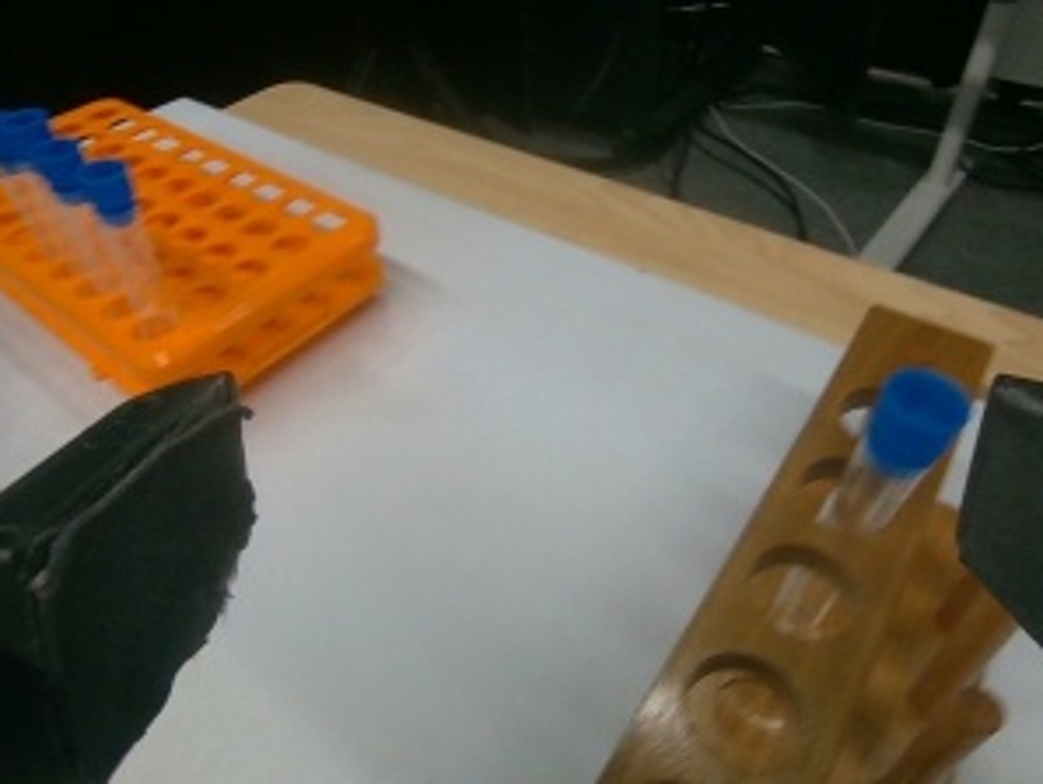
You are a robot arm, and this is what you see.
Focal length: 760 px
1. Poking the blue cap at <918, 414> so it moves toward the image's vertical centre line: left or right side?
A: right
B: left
A
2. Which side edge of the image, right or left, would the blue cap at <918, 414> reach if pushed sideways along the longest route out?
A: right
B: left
B
